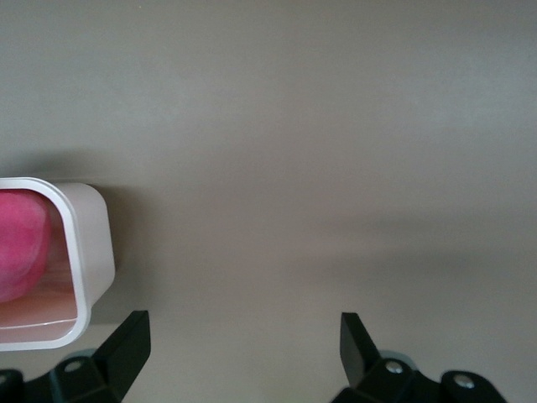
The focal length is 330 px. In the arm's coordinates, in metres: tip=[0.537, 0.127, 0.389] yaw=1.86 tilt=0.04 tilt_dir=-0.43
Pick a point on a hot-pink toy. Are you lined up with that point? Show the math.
Hot-pink toy: pixel (21, 243)
Going straight down, the gripper lands at: (267, 205)
Offset right in the image: about -0.332 m
Offset up in the image: about -0.030 m
Image right, in the arm's axes = (cos(yaw), sin(yaw)) = (cos(1.86), sin(1.86)) = (-0.285, 0.958)
Image up, in the arm's axes = (-sin(yaw), cos(yaw)) = (-0.958, -0.285)
Move = offset right * image right + offset up * image up = -0.332 * (-0.285, 0.958) + (-0.030) * (-0.958, -0.285) = (0.123, -0.310) m
New position = tip + move = (0.537, 0.127) + (0.123, -0.310) = (0.660, -0.183) m
Distance to move = sqrt(0.123^2 + (-0.310)^2) = 0.334 m
Lined up (within 0.02 m)? 0.334 >= 0.02, so no
